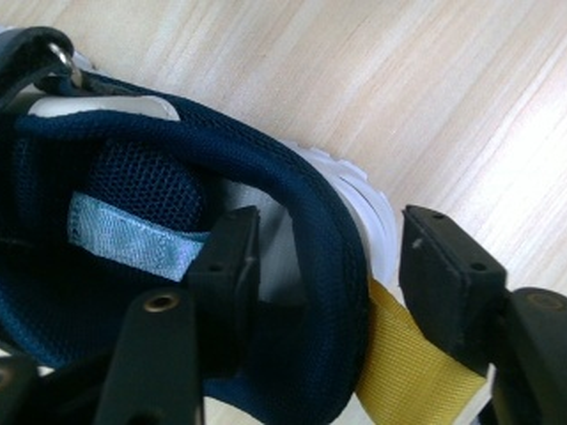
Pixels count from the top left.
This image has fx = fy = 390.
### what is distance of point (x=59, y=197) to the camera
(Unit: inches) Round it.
5 in, roughly.

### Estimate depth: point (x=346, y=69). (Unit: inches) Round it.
Roughly 7 in from the viewpoint.

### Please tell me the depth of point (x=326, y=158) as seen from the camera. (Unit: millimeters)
Looks like 171 mm.

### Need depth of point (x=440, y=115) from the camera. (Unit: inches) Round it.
7 in.

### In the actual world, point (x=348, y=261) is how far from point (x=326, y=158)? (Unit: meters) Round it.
0.09 m or so.

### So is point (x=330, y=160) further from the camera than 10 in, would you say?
No.

